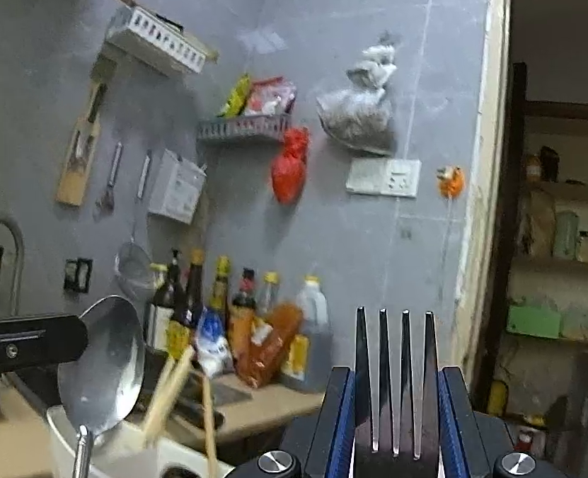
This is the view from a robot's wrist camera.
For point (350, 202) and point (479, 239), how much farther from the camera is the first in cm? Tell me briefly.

With point (479, 239) set to zero depth, point (350, 202) sits at 16.0 cm.

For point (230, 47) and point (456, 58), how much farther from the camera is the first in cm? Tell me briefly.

With point (456, 58) set to zero depth, point (230, 47) sits at 32.0 cm.

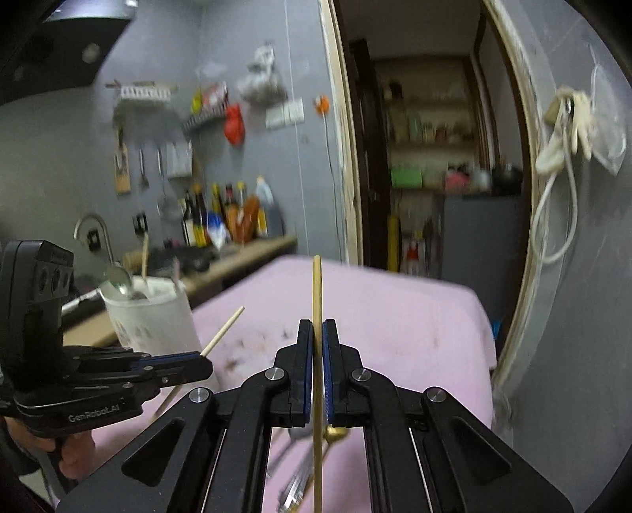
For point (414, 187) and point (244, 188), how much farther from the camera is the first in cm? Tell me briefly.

With point (244, 188) set to zero depth, point (414, 187) sits at 77.6 cm.

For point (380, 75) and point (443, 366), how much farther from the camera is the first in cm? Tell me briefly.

With point (443, 366) set to zero depth, point (380, 75) sits at 139.5 cm.

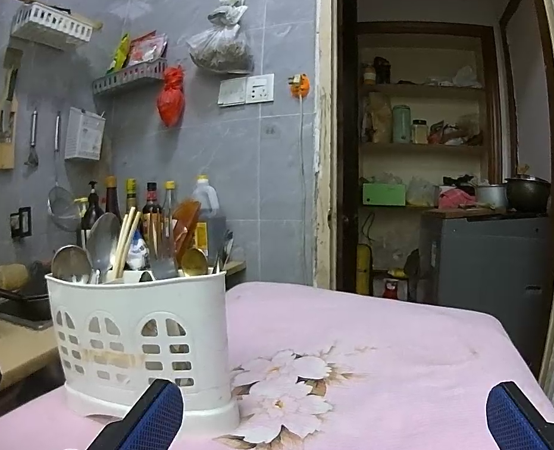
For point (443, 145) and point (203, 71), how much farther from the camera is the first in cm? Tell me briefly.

With point (203, 71) set to zero depth, point (443, 145) sits at 94.1 cm.

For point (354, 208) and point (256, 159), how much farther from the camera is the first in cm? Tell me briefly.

With point (256, 159) set to zero depth, point (354, 208) sits at 86.1 cm.

